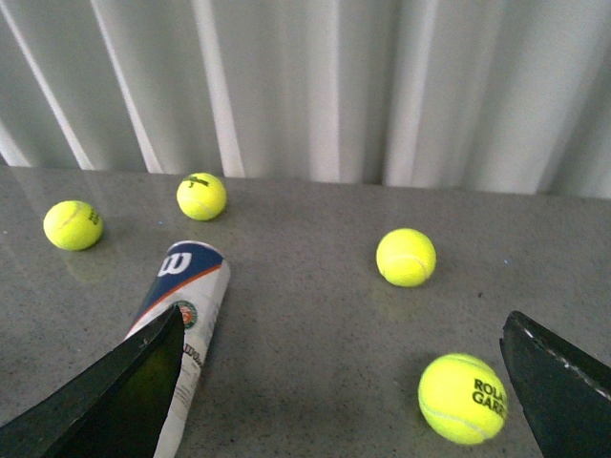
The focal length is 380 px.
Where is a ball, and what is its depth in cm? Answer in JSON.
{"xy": [462, 398], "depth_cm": 28.3}
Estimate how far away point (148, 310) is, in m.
0.348
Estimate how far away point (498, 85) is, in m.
0.531
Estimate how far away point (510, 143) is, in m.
0.573
